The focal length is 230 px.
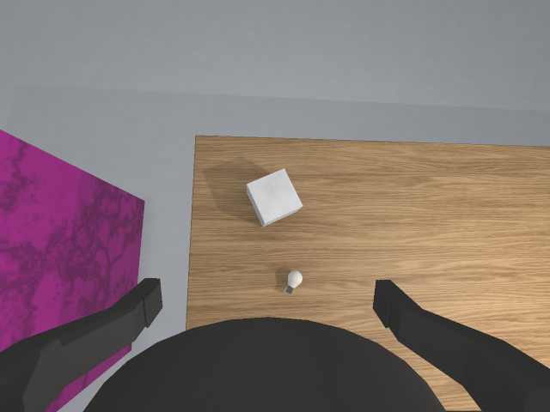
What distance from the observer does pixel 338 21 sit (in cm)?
127.7

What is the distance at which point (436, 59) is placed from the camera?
129.5 centimetres

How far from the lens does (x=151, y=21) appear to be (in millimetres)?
1156

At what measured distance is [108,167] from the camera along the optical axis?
3.261 feet

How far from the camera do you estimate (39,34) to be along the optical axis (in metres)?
1.080

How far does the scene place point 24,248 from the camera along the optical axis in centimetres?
45.8

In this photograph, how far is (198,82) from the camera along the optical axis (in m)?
1.116

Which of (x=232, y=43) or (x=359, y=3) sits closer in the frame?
(x=232, y=43)

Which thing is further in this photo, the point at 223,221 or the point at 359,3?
the point at 359,3

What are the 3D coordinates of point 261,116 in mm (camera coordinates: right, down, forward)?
(-64, -429, 1116)

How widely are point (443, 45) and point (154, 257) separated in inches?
73.27

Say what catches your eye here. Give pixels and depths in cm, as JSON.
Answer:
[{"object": "bulb", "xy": [293, 281], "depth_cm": 37.1}, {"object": "box", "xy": [273, 196], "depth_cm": 36.2}]

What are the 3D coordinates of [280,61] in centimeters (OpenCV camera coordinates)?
(2.8, -73.7, 118.8)

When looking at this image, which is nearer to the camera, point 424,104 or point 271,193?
point 271,193

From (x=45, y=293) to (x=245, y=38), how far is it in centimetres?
130.0

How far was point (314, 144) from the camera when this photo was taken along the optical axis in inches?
17.57

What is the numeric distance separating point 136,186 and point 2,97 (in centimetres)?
70.2

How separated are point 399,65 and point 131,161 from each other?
56.44 inches
